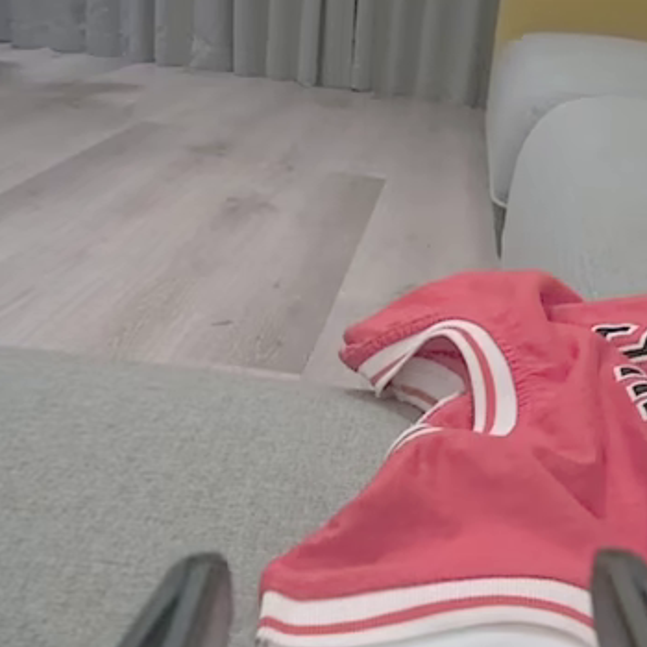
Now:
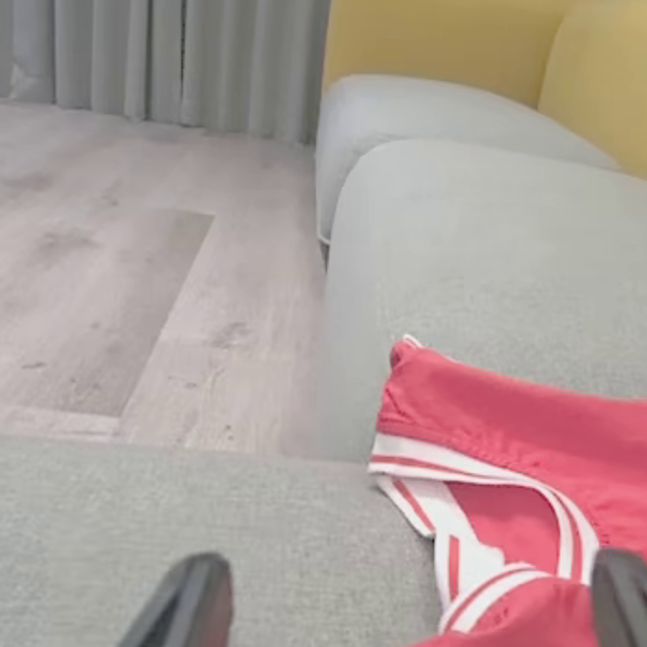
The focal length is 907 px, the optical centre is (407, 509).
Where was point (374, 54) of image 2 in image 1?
[551, 11]
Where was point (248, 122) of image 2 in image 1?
[417, 86]
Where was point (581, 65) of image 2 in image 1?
out of view
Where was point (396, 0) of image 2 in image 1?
out of view
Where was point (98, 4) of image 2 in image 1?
out of view
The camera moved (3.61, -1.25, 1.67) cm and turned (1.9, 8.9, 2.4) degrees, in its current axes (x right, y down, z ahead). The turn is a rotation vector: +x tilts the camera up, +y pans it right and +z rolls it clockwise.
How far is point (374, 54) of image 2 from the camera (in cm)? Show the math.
Match in image 1: (551, 11)
Lens distortion: too large to triangulate
Estimated depth ≈ 254.0 cm
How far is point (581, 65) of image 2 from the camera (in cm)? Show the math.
Match in image 1: out of view, so can't triangulate
Estimated depth ≈ 217.8 cm
